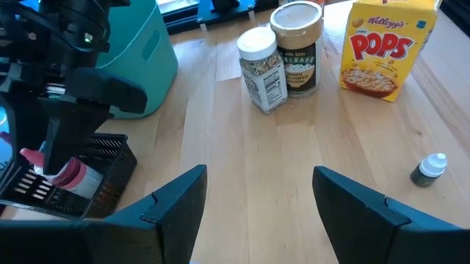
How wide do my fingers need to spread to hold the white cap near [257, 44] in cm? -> The white cap near [257, 44] is approximately 4.2cm in width.
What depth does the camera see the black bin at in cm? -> By my estimate, the black bin is 33.0cm from the camera.
